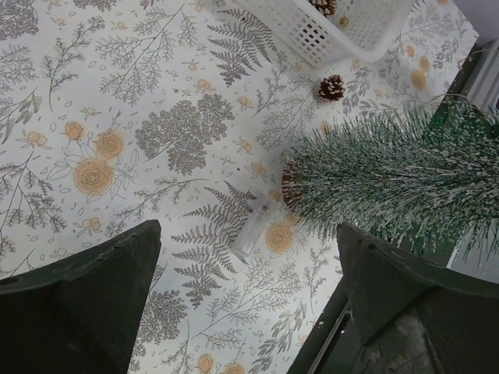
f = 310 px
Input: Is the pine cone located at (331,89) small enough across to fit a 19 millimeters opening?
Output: No
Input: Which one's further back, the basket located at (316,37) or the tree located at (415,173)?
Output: the basket
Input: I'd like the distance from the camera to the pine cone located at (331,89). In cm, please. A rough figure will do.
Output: I'd say 44 centimeters.
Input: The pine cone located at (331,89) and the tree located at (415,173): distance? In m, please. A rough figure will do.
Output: ~0.26 meters
